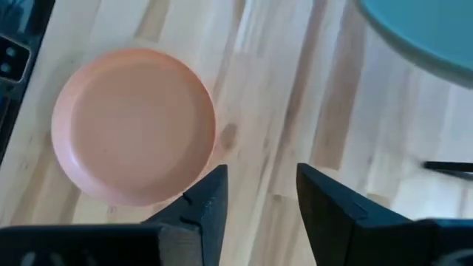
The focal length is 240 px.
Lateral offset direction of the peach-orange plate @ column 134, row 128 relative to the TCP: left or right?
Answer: left
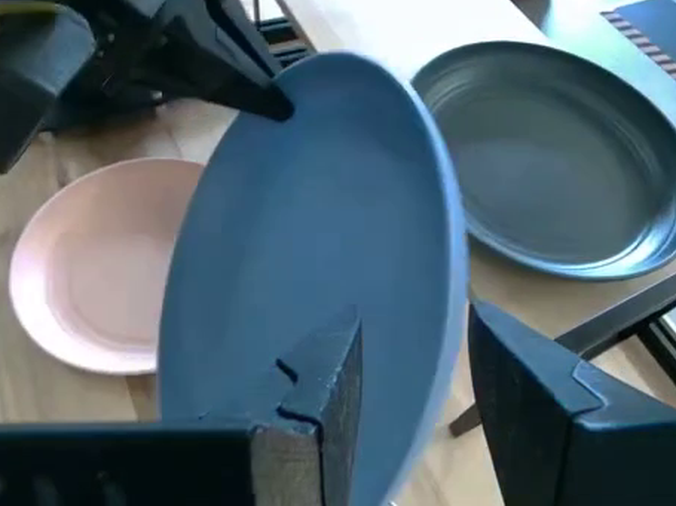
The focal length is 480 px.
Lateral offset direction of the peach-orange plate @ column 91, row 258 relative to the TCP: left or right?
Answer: left
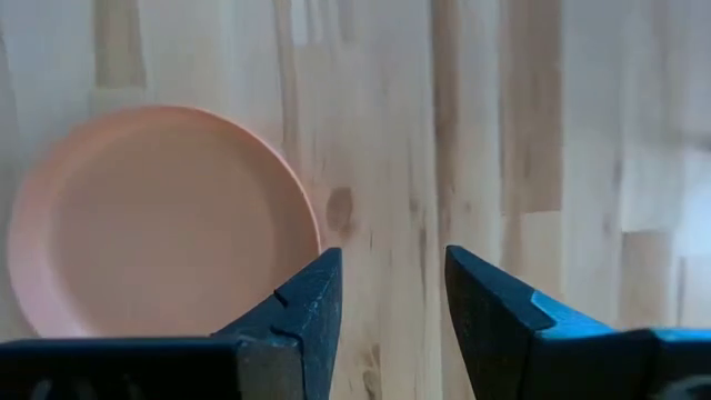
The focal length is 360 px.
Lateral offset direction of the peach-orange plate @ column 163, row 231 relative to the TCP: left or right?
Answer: left
